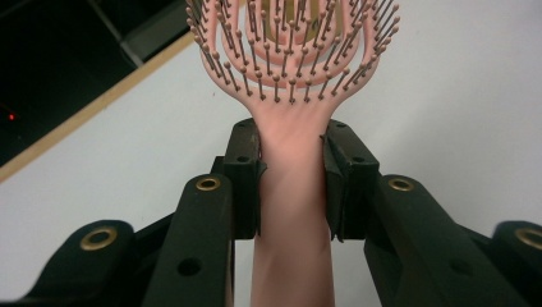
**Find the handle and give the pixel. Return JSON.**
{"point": [293, 192]}

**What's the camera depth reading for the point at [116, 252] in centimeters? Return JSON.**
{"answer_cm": 5.5}

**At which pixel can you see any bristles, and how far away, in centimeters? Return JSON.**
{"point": [290, 58], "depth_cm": 9.5}

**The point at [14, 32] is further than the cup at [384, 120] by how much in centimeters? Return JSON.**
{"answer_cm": null}

